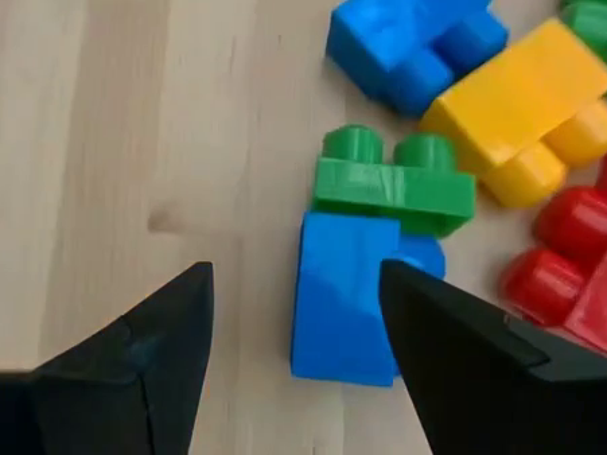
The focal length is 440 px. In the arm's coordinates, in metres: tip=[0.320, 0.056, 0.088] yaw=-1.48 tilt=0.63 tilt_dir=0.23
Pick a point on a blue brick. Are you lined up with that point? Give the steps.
Blue brick: at (345, 300)
Going straight down, the gripper lands at: (295, 301)
Offset right in the picture ≈ 0.019 m
Offset up in the picture ≈ 0.000 m
Picture right, in the arm's axes = (cos(yaw), sin(yaw)) = (cos(-1.48), sin(-1.48)) = (0.091, -0.996)
Picture up, in the arm's axes = (-sin(yaw), cos(yaw)) = (0.996, 0.091)
Move = offset right × picture right + offset up × picture up = 0.019 × (0.091, -0.996) + 0.000 × (0.996, 0.091) = (0.002, -0.019) m
Goal = tip + move = (0.320, 0.056) + (0.002, -0.019) = (0.322, 0.037) m
Distance to move = √(0.002² + (-0.019)²) = 0.019 m
Lined up (within 0.02 m)? 0.019 < 0.02, so yes
